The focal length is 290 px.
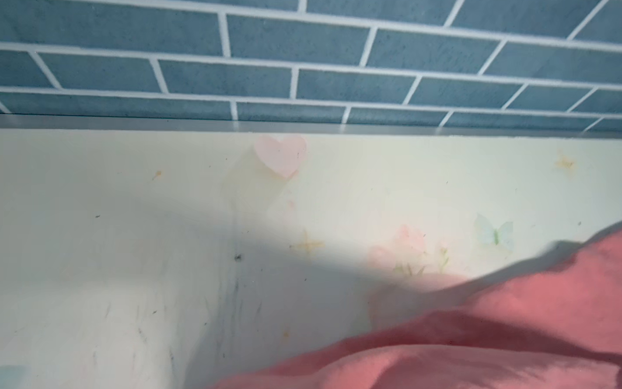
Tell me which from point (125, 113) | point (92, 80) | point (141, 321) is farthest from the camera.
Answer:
point (125, 113)

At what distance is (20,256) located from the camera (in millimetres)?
228

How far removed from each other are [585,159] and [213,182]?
17.51 inches

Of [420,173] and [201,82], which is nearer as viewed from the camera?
[201,82]

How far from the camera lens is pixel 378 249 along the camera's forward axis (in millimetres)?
273

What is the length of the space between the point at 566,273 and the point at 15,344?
1.518ft

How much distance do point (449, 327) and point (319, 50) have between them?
0.802 feet

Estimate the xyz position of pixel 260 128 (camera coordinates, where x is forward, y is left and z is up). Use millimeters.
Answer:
(317, 52, 60)

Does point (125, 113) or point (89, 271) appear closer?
point (89, 271)

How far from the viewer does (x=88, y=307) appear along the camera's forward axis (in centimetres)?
21.6

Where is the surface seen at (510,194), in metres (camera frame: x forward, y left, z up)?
(0.327, -0.223, -0.002)

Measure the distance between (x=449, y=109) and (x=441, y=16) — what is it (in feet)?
0.365

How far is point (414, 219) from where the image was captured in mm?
294

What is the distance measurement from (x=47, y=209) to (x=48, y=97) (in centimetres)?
10.0

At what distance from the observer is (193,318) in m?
0.222

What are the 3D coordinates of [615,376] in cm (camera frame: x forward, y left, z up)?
(22.6, -26.1, -14.4)

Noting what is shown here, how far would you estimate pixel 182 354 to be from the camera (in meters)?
0.209

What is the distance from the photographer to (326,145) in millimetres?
322

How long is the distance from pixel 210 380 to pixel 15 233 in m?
0.191

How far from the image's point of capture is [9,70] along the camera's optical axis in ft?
0.844

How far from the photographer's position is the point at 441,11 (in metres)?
0.245

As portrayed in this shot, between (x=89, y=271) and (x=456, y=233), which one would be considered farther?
(x=456, y=233)

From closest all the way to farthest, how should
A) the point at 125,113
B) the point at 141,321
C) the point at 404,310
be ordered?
the point at 141,321
the point at 404,310
the point at 125,113
